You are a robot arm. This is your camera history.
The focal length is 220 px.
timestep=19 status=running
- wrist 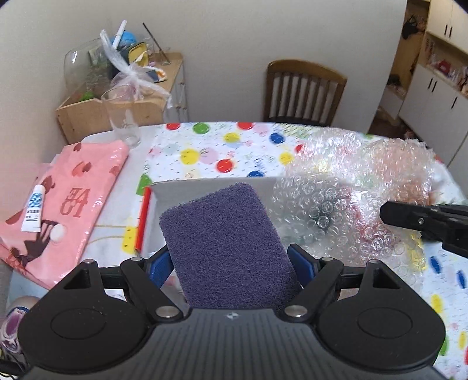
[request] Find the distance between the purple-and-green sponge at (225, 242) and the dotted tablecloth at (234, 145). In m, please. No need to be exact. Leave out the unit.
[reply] 0.39
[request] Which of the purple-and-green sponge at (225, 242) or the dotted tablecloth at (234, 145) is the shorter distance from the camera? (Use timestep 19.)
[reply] purple-and-green sponge
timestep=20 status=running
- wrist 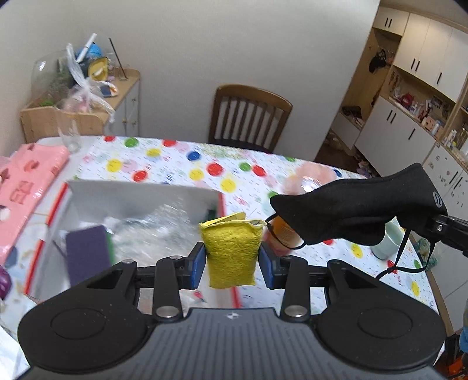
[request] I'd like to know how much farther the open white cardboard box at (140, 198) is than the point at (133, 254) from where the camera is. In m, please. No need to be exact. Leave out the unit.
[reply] 0.05
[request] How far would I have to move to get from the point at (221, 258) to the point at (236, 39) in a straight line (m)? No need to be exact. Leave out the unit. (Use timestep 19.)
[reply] 1.08
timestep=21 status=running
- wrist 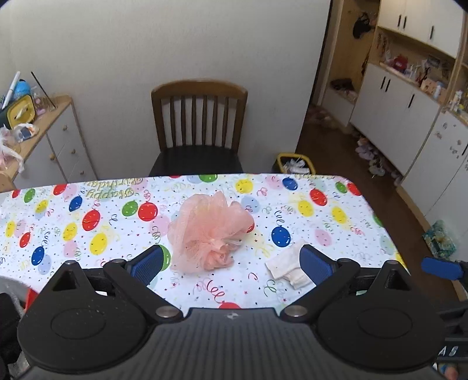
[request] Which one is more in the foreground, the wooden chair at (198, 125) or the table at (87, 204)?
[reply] table
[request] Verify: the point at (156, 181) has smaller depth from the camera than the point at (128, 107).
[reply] yes
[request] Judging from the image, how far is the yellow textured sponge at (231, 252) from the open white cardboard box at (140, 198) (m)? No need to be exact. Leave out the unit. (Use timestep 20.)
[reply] 0.26
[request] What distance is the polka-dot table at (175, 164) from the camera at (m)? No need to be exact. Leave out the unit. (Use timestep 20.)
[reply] 0.54
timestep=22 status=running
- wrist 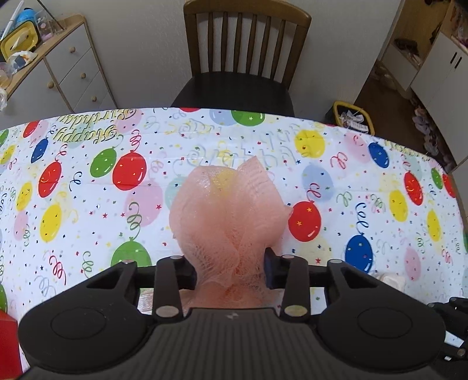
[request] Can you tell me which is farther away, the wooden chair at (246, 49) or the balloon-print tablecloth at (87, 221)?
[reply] wooden chair
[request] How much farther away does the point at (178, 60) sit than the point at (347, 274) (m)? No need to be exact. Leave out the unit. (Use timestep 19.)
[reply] 0.79
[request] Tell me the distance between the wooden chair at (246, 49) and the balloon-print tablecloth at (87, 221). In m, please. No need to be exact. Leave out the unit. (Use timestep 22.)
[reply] 0.84
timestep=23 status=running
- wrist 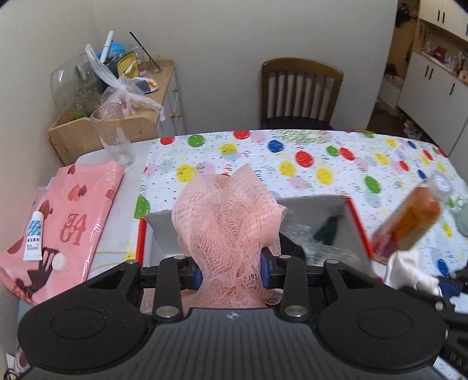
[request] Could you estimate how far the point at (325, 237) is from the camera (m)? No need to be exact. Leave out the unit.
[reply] 0.32
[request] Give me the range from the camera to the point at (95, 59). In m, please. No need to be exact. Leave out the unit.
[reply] 0.46
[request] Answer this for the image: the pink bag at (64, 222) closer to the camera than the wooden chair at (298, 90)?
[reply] yes
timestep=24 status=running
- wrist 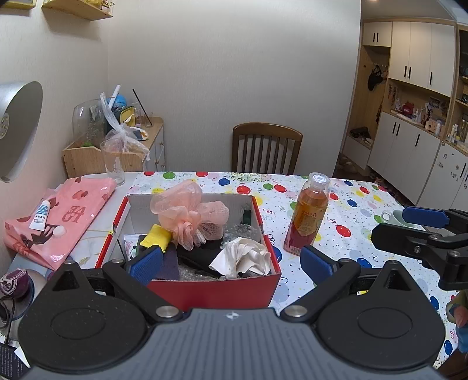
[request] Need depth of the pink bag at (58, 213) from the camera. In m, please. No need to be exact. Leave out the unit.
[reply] 0.48
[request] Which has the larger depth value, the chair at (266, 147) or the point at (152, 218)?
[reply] chair at (266, 147)
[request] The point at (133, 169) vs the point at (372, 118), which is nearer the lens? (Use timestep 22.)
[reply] point at (133, 169)
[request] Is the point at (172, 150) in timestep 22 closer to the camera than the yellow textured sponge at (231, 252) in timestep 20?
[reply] no
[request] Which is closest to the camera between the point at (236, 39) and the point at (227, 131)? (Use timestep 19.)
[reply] point at (227, 131)
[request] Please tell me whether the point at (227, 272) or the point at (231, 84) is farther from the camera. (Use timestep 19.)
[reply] point at (231, 84)
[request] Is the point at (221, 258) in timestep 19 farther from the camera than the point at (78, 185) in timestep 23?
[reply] no
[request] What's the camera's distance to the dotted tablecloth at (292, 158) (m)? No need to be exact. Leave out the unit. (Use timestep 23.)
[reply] 0.47
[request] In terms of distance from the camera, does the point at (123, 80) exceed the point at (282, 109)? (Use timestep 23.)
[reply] no
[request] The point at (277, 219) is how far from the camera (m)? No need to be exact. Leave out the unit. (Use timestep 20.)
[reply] 0.33
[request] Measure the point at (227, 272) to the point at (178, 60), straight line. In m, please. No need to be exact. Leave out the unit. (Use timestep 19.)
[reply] 1.05
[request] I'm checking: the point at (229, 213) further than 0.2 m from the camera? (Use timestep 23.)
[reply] no
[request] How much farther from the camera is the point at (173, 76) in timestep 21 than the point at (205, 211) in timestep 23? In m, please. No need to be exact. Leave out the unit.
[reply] 0.76
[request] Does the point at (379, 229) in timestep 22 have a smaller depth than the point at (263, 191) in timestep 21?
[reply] yes
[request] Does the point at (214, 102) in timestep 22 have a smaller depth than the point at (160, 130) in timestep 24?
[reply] yes
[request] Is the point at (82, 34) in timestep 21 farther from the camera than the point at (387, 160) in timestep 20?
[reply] no
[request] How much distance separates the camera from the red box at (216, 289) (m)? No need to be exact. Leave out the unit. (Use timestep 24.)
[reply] 0.29
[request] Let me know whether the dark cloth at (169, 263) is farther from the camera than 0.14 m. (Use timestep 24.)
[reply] yes
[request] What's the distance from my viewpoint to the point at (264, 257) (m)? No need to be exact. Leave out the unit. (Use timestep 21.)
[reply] 0.36
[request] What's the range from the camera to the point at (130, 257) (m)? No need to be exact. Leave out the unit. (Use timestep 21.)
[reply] 0.33
